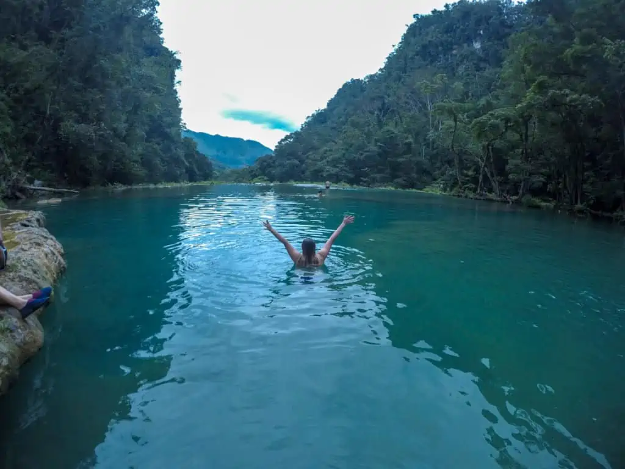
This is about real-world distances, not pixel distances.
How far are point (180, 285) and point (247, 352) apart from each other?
3244 mm

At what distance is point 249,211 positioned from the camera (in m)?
21.4

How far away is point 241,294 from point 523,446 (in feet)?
16.0

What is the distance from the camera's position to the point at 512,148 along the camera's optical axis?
1371 inches

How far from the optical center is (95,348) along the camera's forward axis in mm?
5082

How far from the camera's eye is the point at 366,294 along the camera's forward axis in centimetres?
736

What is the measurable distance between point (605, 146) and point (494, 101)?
45.8ft

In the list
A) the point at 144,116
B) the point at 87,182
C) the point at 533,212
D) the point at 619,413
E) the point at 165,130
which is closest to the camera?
the point at 619,413

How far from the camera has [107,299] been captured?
22.7 ft

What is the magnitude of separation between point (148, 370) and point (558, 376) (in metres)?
4.67

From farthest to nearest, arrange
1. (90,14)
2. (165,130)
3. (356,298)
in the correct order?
1. (165,130)
2. (90,14)
3. (356,298)

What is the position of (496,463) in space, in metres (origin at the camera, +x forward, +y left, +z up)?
(3.22, -1.47, -1.82)

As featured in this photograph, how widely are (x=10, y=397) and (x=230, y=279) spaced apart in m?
4.34

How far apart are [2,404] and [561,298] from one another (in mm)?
8526

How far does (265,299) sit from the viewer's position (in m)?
6.89

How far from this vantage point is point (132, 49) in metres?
42.2

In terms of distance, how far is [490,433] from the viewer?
3.60 metres

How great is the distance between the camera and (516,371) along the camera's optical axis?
4.75m

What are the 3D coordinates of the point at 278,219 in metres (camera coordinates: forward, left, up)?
(18.12, 1.55, 0.67)

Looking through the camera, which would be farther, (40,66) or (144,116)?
(144,116)

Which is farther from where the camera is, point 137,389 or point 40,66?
point 40,66

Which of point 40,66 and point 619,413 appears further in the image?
point 40,66

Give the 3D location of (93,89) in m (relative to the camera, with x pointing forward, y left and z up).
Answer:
(32.94, 17.84, 11.82)
